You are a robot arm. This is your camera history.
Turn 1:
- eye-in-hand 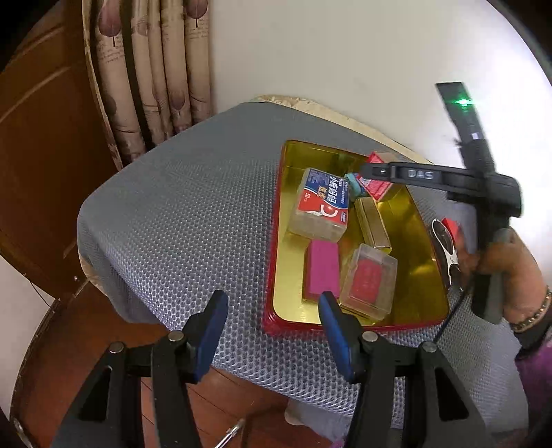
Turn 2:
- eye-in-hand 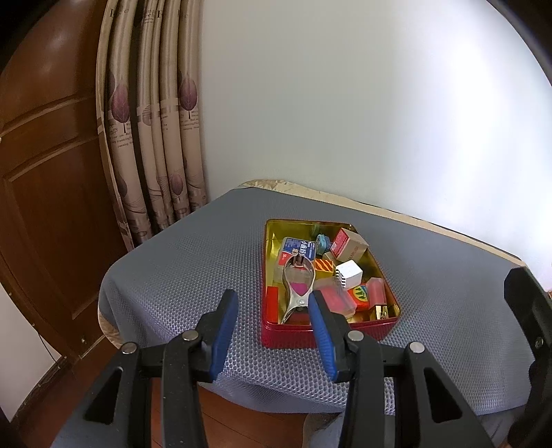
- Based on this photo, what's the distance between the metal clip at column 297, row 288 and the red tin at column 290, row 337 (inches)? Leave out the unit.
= 2.7
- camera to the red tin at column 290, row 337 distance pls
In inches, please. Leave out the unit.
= 8.6
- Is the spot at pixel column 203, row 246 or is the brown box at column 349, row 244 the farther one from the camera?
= spot at pixel column 203, row 246
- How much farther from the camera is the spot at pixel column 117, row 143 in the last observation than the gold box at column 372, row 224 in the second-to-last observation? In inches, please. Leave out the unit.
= 9.6
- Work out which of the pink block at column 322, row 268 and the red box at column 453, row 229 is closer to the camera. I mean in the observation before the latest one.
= pink block
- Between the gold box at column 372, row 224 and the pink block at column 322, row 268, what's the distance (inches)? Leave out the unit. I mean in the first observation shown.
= 3.9
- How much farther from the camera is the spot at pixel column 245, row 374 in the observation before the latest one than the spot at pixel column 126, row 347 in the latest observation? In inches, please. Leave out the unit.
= 4.0
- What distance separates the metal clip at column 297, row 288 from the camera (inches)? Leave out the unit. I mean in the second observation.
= 10.6
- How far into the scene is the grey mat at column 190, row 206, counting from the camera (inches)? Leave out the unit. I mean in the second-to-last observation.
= 10.2
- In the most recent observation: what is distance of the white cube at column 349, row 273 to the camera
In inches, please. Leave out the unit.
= 11.2
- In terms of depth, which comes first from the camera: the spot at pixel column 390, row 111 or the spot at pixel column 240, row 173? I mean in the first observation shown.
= spot at pixel column 240, row 173
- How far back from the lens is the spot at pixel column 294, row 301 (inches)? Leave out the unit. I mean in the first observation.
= 7.8
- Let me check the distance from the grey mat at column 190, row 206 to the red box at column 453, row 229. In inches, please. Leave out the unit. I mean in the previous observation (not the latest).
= 16.5
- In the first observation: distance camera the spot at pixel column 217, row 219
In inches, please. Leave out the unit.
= 9.9
